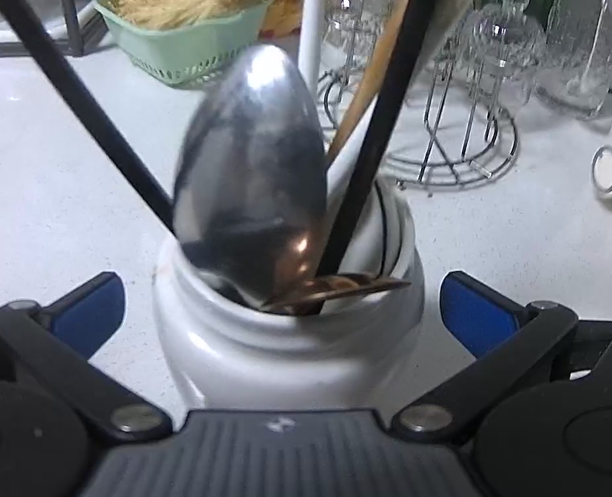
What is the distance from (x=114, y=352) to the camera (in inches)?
9.04

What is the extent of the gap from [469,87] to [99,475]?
0.382m

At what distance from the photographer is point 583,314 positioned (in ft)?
0.839

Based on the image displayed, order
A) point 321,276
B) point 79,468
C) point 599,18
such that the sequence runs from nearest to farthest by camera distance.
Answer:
point 79,468
point 321,276
point 599,18

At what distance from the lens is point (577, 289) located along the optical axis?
0.878 feet

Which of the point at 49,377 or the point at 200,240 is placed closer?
the point at 49,377

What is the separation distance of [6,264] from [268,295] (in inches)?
9.03

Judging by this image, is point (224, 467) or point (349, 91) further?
point (349, 91)

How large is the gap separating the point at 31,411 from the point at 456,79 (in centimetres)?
38.5

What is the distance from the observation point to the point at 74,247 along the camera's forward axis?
0.269 meters

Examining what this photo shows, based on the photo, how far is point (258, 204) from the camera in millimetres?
87

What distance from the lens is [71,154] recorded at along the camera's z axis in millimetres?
321

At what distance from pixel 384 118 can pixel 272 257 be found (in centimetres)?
3.8

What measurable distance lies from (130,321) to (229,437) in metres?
0.203

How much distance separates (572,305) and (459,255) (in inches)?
3.05

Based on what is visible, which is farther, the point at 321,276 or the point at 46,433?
the point at 321,276

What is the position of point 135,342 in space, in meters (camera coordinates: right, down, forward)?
(-0.084, 0.050, 0.234)

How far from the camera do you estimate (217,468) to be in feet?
0.168

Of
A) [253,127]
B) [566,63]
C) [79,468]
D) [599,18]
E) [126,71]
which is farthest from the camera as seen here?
[126,71]

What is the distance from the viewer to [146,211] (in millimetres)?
292

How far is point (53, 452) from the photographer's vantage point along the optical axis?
4.9 cm

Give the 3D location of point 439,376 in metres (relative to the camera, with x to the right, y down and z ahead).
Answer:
(0.066, 0.065, 0.233)

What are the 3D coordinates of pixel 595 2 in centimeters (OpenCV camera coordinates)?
(22.8, -17.5, 29.4)
